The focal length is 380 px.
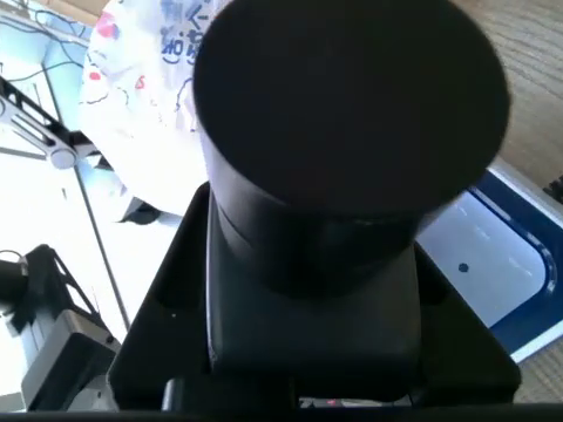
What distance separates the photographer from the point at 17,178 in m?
2.113

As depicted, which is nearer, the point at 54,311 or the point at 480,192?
the point at 480,192

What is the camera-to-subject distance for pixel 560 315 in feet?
0.455

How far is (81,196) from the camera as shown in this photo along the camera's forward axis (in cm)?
218.9

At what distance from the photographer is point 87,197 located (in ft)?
6.860

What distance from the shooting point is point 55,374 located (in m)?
0.449

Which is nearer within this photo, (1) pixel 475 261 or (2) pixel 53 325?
(1) pixel 475 261

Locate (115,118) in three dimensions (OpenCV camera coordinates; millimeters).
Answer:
(-161, -90, 361)

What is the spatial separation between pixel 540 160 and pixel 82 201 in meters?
2.358

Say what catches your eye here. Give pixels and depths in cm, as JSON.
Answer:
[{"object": "bag", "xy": [151, 70], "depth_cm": 39.9}, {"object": "scanner", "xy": [515, 276], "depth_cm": 15.0}]

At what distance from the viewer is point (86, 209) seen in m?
2.128

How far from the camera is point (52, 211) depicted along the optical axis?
207.7 centimetres

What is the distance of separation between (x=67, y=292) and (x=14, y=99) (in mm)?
1001

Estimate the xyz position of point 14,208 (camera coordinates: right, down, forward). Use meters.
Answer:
(-1.468, -0.016, 1.997)

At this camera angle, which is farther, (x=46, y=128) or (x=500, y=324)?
(x=46, y=128)

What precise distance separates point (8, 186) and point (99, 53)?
84.98 inches

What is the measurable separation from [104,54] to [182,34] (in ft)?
0.274

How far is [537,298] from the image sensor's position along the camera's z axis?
0.144 m
